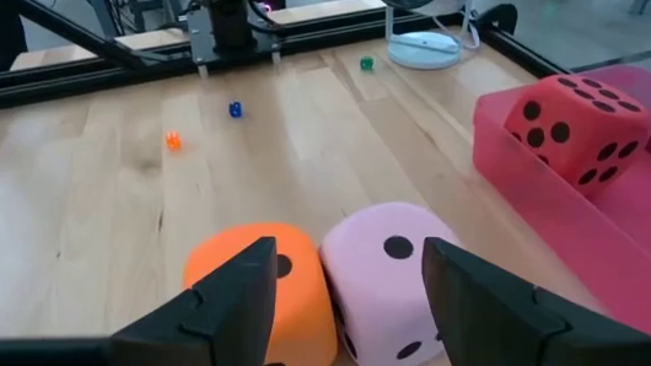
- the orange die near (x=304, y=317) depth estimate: 8.3 inches
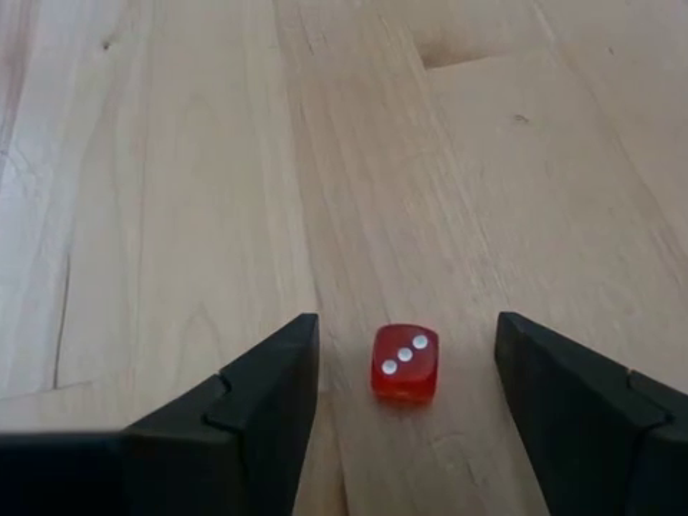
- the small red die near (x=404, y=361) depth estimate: 3.9 inches
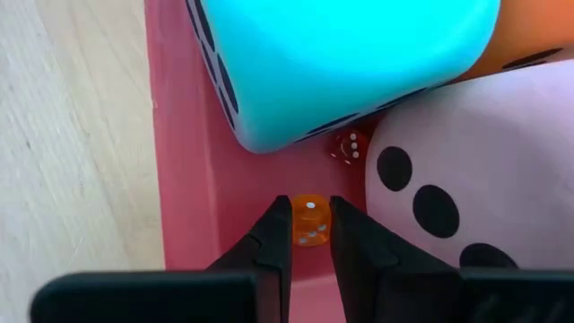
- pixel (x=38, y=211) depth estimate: 4.7 inches
